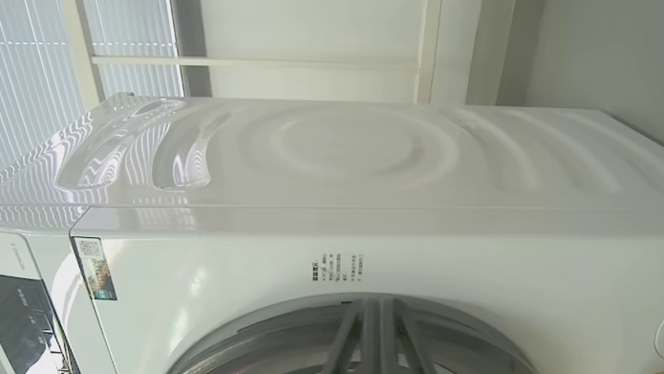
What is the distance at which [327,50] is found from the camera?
4.283 ft

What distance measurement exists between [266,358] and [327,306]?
0.249 feet

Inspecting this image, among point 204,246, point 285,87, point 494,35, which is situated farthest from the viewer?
point 285,87

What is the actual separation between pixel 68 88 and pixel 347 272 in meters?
1.287

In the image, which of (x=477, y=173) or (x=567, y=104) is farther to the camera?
(x=567, y=104)

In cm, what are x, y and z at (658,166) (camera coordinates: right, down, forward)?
(41.4, -2.8, 57.8)

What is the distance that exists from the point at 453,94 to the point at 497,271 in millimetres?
1004

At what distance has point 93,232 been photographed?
0.406 m

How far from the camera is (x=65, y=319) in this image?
44.0cm

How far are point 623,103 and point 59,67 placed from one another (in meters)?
1.384

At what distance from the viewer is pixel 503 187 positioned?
0.499 metres

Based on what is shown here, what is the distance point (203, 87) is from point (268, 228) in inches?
41.62

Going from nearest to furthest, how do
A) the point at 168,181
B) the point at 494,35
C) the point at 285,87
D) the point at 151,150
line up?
the point at 168,181 < the point at 151,150 < the point at 494,35 < the point at 285,87

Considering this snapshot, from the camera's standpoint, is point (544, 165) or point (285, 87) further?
point (285, 87)

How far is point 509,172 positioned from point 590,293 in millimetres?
170

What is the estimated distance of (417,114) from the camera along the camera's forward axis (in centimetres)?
78.1

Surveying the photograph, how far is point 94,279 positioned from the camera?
42.0 cm

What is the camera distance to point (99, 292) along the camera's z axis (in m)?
0.425

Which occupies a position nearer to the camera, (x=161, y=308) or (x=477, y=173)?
(x=161, y=308)

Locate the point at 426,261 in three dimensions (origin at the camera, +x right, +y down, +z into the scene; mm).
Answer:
(84, 67, 416)

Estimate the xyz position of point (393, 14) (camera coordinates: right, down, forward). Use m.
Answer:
(0.153, -0.426, 1.264)

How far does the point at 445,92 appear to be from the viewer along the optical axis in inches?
53.05

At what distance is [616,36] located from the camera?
0.797 m
